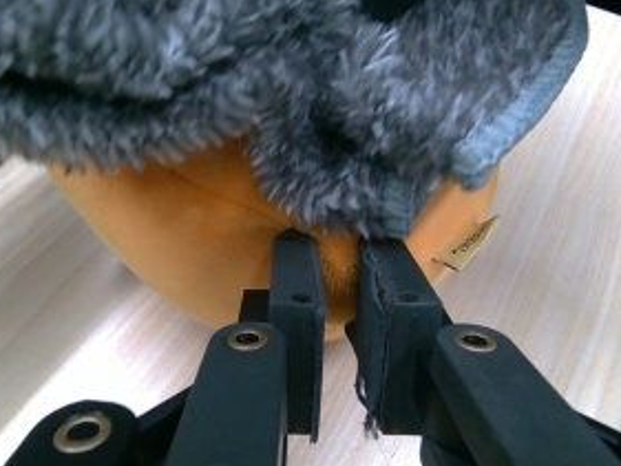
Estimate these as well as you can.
[request] Can you measure point (538, 107) to the orange ball at (202, 244)? (Unit: cm) Return JSON.
[reply] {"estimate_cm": 7}
[request] Report the depth value at the orange ball at (202, 244). (Unit: cm) Return JSON.
[reply] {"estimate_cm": 10}
[request] does point (330, 166) sit closer to the lens than point (241, 1) does
Return JSON.
[reply] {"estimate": false}
[request] Tell me the distance from the viewpoint to point (538, 107). (Unit: cm) Return JSON.
[reply] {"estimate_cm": 9}
[request] What distance separates point (416, 71) from the camera? (Unit: cm) Return JSON.
[reply] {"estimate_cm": 9}
[request] What depth would a depth sensor at the camera report for point (511, 115)? (Unit: cm) Return JSON.
[reply] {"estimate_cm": 9}
[request] How far away does point (396, 323) sit from the point where this was shot? (Unit: cm) Return JSON.
[reply] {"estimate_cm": 7}
[request] depth from camera for point (5, 131)
(Unit: cm) Return JSON.
[reply] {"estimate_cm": 7}
